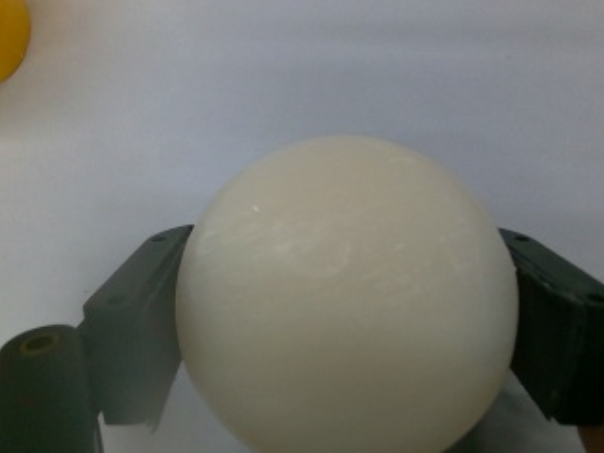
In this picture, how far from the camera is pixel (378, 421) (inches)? About 2.7 in
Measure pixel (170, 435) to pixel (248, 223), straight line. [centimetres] About 7.6 cm
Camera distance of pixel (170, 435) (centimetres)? About 11.4 cm
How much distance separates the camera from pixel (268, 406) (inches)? About 2.7 in
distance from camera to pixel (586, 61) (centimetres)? About 13.1 cm
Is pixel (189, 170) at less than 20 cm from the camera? Yes
